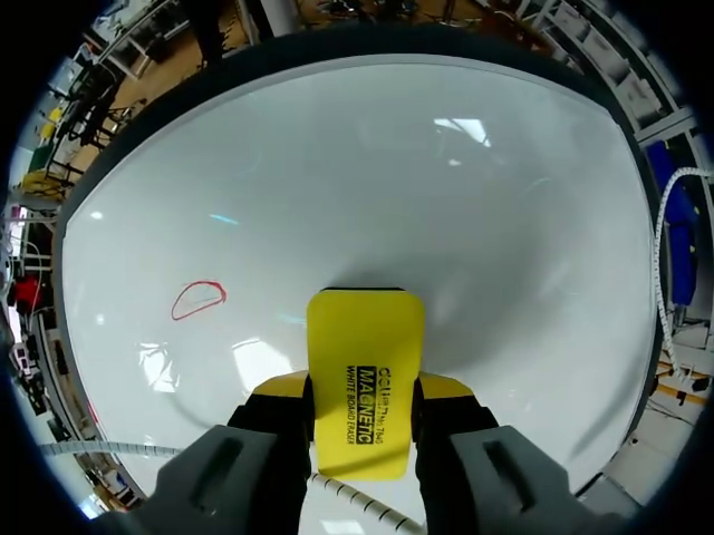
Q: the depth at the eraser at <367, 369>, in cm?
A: 8.6
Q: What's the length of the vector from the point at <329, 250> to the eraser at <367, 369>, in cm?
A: 6.4
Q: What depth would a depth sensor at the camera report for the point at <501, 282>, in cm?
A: 12.0
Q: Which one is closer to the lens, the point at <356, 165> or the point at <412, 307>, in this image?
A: point at <412, 307>
